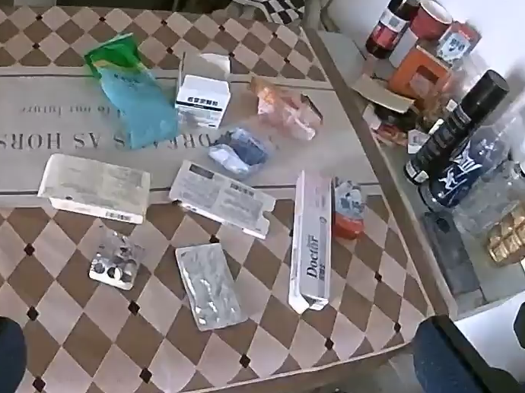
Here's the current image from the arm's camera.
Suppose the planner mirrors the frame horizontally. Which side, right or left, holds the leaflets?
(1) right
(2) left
(1)
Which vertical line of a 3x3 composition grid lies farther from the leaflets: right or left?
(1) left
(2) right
(2)
